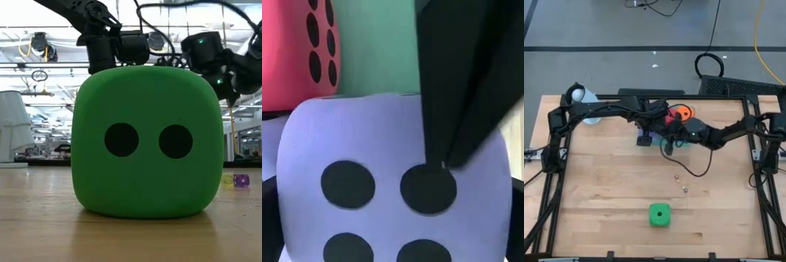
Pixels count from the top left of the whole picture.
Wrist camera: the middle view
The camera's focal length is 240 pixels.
distance from fingertips to the purple die near (391,182) (inches)? Use a full sentence. Right now, the purple die near (391,182) is 1.4 inches from the gripper tips.
